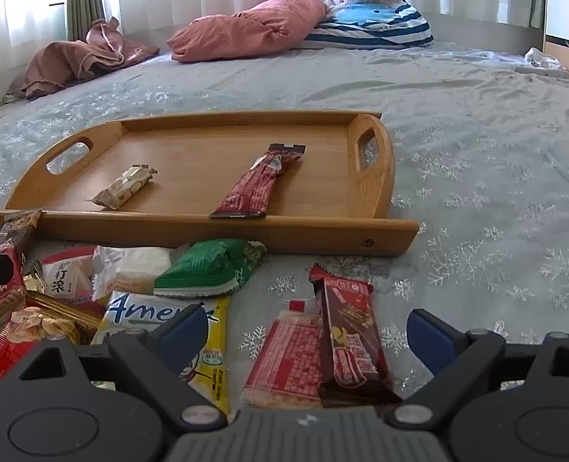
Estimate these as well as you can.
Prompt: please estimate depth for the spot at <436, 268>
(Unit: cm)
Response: 21.1 centimetres

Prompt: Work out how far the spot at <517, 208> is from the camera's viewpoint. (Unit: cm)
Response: 26.1 centimetres

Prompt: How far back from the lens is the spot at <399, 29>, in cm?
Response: 114.3 centimetres

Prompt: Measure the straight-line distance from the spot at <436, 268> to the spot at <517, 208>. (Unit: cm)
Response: 12.0 centimetres

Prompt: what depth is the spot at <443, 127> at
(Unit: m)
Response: 0.429 metres

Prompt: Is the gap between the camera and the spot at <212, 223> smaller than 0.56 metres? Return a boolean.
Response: true

